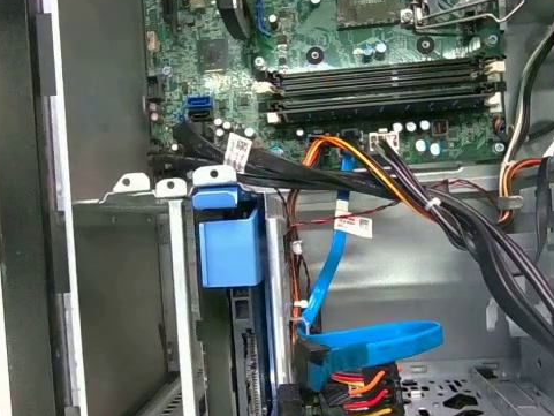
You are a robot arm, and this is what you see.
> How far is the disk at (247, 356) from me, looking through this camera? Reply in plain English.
Depth: 18.5 centimetres.
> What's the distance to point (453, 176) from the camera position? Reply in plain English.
31.5 centimetres from the camera.
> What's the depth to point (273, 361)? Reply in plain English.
Maybe 18.9 centimetres.
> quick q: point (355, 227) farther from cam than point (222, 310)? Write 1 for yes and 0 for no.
1
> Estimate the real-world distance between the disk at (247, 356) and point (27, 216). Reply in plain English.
Roughly 10.1 centimetres.
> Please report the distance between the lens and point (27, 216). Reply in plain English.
Roughly 17.2 centimetres.
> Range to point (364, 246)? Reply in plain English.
33.2 centimetres or so.
